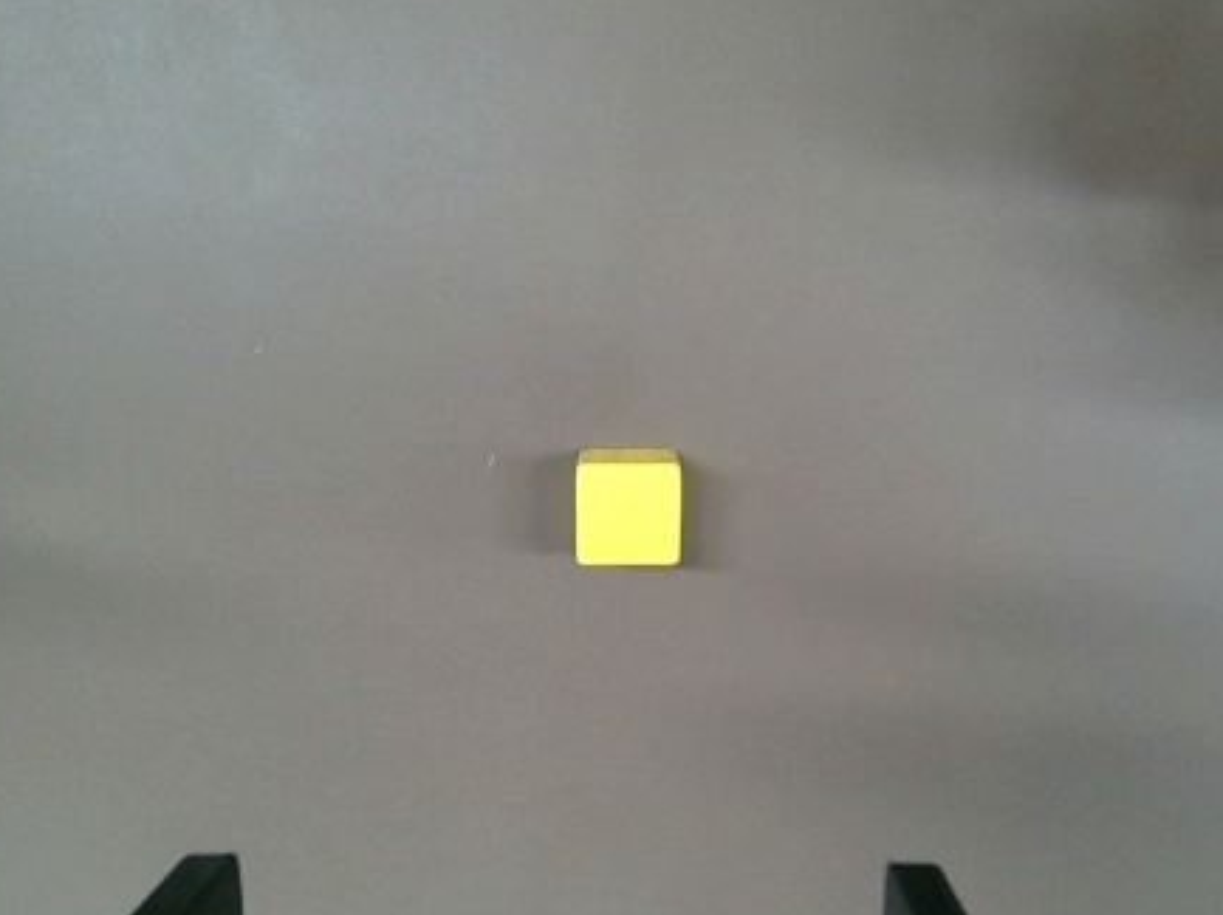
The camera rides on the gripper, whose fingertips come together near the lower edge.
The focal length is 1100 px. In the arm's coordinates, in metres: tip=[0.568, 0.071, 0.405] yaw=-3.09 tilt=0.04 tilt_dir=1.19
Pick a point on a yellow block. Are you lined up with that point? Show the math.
Yellow block: at (628, 489)
Going straight down, the gripper lands at: (628, 504)
Gap right in the picture ≈ 0.000 m
Gap up in the picture ≈ 0.007 m
Picture right, in the arm's axes = (cos(yaw), sin(yaw)) = (cos(-3.09), sin(-3.09)) = (-0.999, -0.052)
Picture up, in the arm's axes = (-sin(yaw), cos(yaw)) = (0.052, -0.999)
Move = gap right · picture right + gap up · picture up = 0.000 · (-0.999, -0.052) + 0.007 · (0.052, -0.999) = (0.000, -0.007) m
Goal = tip + move = (0.568, 0.071) + (0.000, -0.007) = (0.568, 0.064) m
Distance to move = √(0.000² + (-0.007)²) = 0.007 m
Lined up (within 0.02 m)? 0.007 < 0.02, so yes
